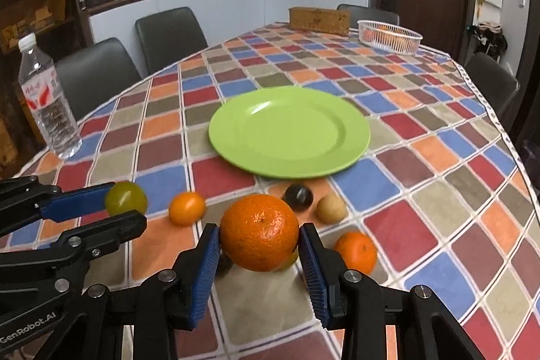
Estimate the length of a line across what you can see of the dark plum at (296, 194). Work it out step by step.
Real size ≈ 2.9 cm
Endpoints: (288, 187), (309, 207)
Apparent size = sqrt((309 - 288)^2 + (207 - 187)^2) = 29 px
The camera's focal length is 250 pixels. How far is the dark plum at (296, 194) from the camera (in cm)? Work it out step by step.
Distance = focal length * real size / apparent size = 250 * 2.9 / 29 = 25.0 cm
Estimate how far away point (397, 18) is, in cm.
100.8
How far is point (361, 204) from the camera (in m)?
0.242
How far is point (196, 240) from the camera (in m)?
0.219
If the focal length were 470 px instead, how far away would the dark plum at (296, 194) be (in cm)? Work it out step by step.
Distance = focal length * real size / apparent size = 470 * 2.9 / 29 = 47.0 cm
